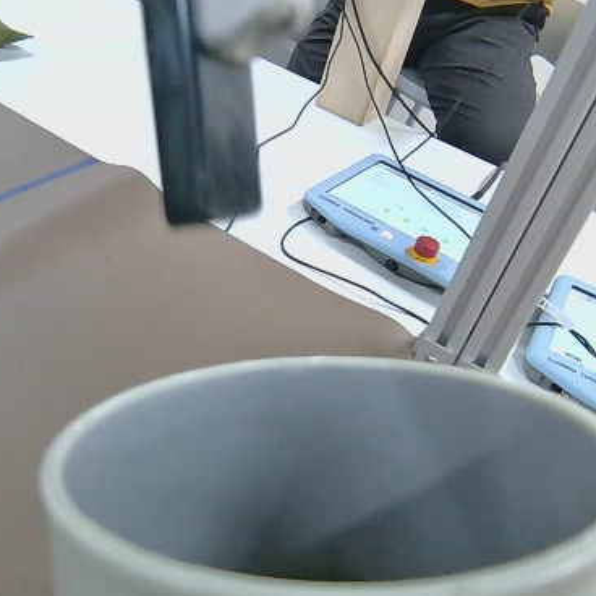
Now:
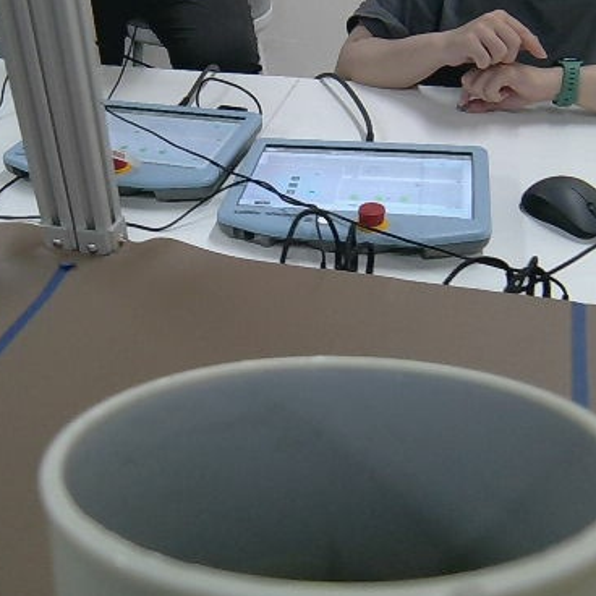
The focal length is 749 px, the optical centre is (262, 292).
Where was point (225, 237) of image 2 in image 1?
[527, 379]
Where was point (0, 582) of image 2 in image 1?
out of view
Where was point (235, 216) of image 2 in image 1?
[547, 363]
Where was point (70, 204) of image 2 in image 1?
[471, 334]
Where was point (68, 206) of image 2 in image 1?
[468, 335]
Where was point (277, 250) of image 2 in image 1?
hidden
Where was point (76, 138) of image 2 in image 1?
[528, 282]
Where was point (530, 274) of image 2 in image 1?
out of view
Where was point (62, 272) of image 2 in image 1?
hidden
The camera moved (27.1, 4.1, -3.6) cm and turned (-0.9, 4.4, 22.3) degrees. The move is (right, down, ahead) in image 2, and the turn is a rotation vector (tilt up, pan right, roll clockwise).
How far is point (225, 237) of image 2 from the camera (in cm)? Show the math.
Match in image 1: (527, 379)
Lens distortion: small
Corrected for the turn = (527, 379) rotated by (0.9, -4.4, -22.3) degrees = (476, 272)
Parallax in x = 476 - 225 = 251 px
Pixels from centre = 476 - 262 = 214 px
Depth = (focal length * move right - pixels from centre * move ahead) / parallax = (749 * 27.1 - 214 * (-3.6)) / 251 = (20297.9 - (-770.4)) / 251 = 21068.3 / 251 = 83.9 cm
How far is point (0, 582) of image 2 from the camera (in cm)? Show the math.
Match in image 1: out of view, so can't triangulate
Estimated depth: about 39.1 cm
